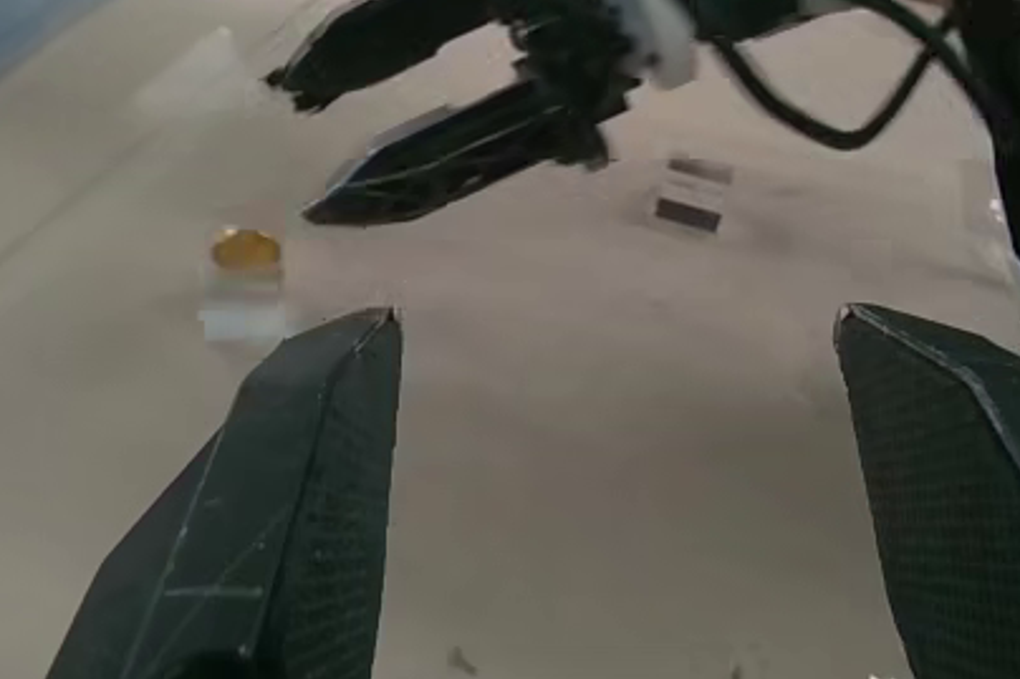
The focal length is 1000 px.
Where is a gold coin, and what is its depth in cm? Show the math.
Position in the image: (243, 248)
Opposite edges: (213, 248), (278, 248)
Span in the image = 278 - 213 = 65 px
True span ≈ 2.2 cm
Depth = focal length × true span / span in the image = 1000 × 2.2 / 65 = 33.8 cm
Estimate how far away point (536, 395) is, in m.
0.311
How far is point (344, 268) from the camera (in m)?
0.352
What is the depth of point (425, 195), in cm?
28.8
